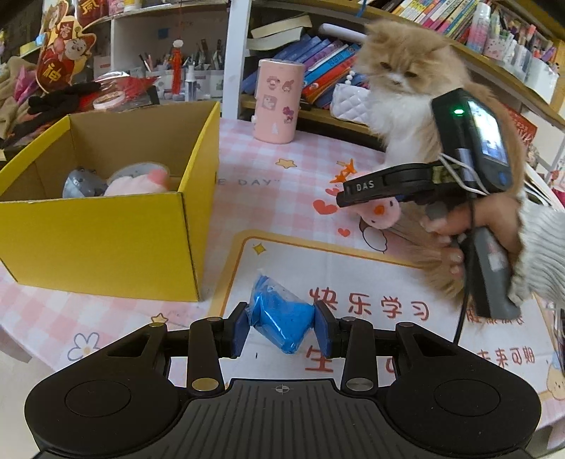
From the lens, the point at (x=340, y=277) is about 27.0cm away.
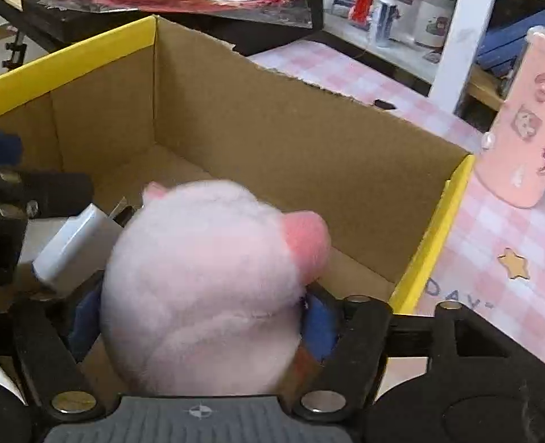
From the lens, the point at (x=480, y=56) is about 48.7cm away.
